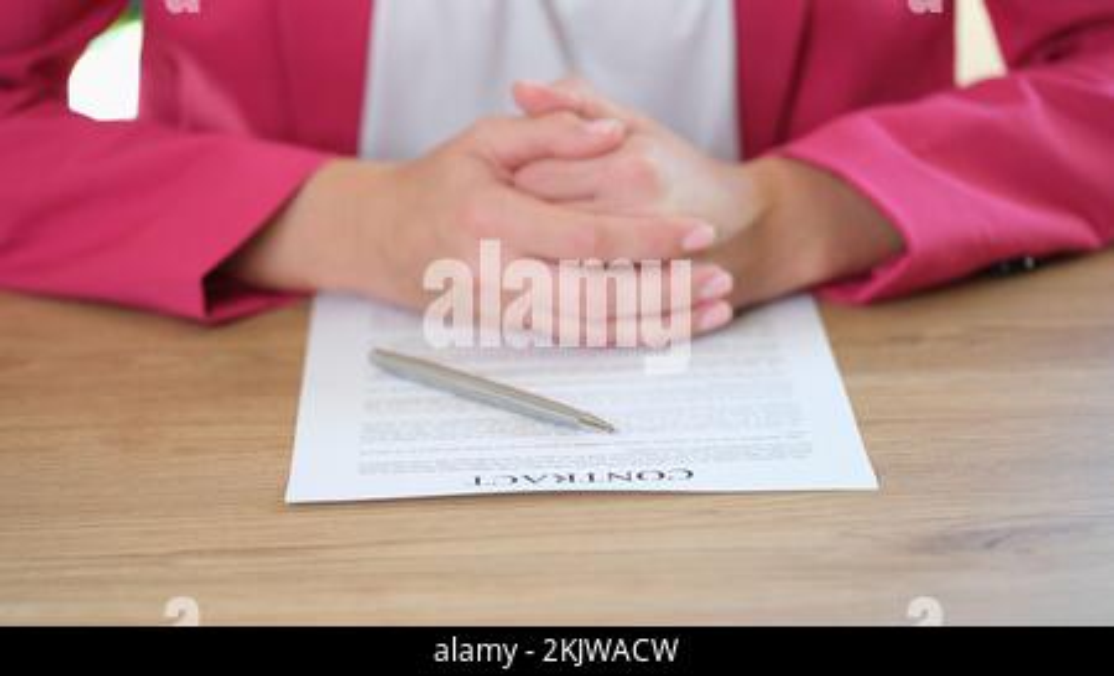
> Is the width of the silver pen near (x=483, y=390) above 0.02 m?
no
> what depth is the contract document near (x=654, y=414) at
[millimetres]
about 901 mm
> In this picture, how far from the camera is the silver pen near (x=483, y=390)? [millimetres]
about 911 mm
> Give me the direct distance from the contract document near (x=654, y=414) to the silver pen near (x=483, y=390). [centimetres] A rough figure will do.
about 7 cm
